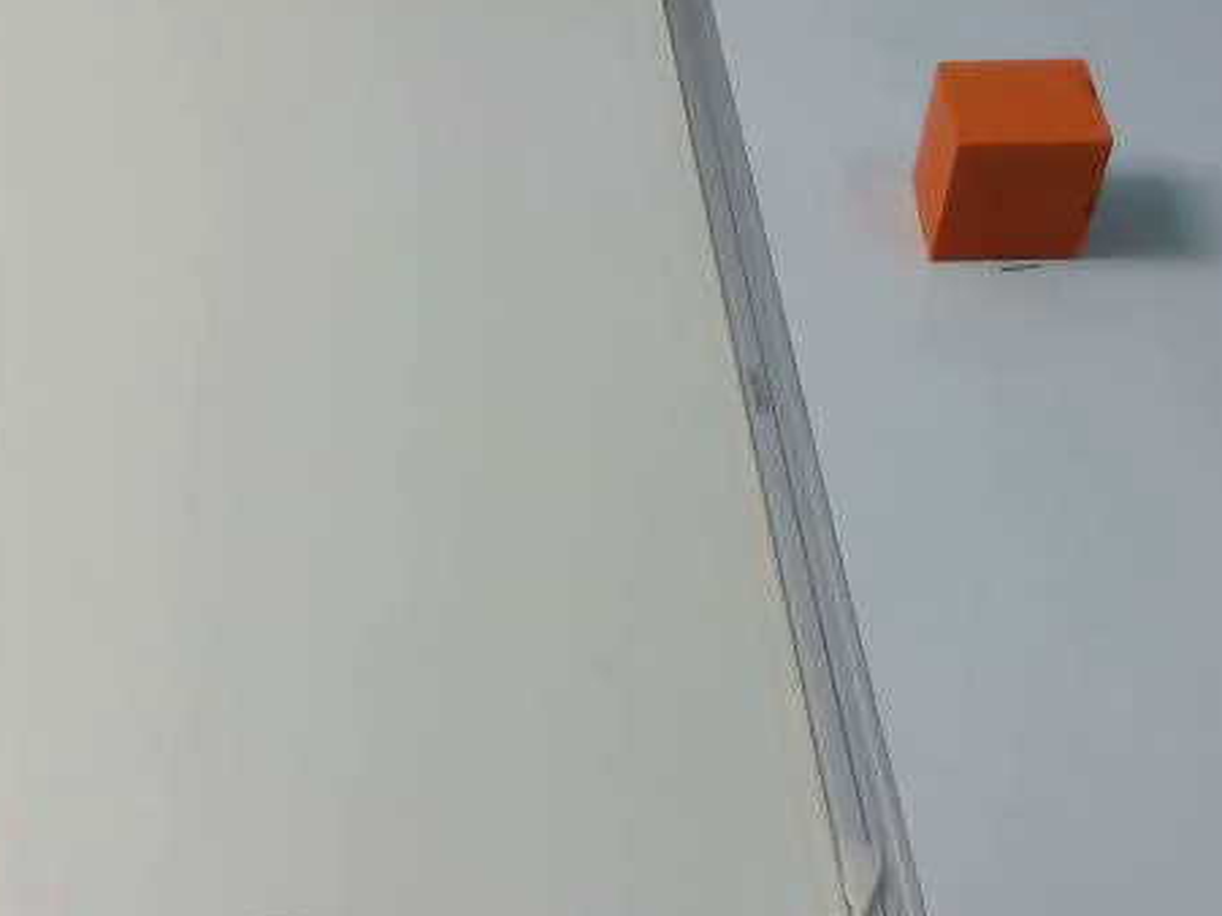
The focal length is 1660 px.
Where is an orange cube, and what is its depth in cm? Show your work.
Location: (1012, 158)
Endpoints: (1014, 60), (1014, 261)
Size in pixels = 261 - 60 = 201 px
Actual size ≈ 6.7 cm
Depth = focal length × actual size / size in pixels = 1660 × 6.7 / 201 = 55.3 cm
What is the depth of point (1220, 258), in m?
0.585
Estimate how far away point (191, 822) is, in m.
0.458
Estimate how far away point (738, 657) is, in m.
0.488
